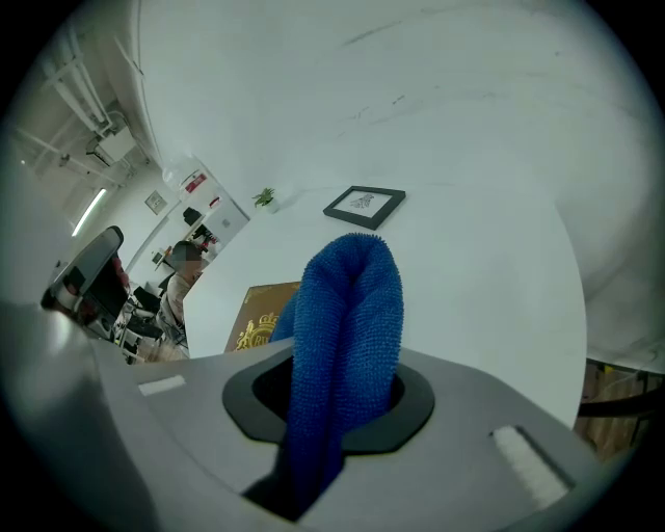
- 3D dist the cloth seen at [349, 301] to the book seen at [257, 317] (cm): 16.6
- the book seen at [257, 317] z distance from camera (cm): 18.8
- more distant: the cloth seen at [349, 301] or pixel [218, 235]: pixel [218, 235]
- distance from camera to pixel [382, 189] (cm): 31.3
- lens-to-pixel [372, 220] distance (cm): 26.4
- pixel [262, 232] depth value (cm): 46.9
